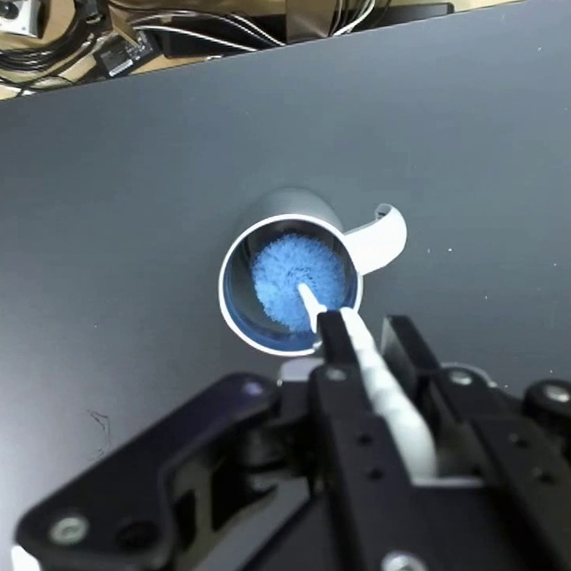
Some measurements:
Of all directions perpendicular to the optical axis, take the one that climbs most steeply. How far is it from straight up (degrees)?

78

